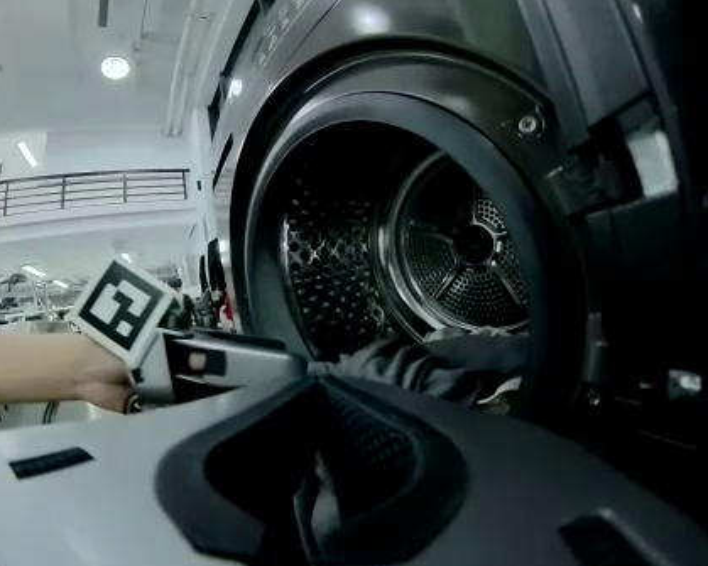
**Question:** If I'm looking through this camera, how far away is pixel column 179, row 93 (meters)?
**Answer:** 3.35 meters

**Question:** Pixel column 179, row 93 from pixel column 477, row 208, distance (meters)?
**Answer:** 5.67 meters

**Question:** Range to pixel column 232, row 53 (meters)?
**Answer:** 2.89 meters

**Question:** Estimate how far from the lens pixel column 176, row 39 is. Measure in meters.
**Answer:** 2.49 meters

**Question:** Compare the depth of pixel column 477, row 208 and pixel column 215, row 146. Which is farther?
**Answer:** Pixel column 477, row 208

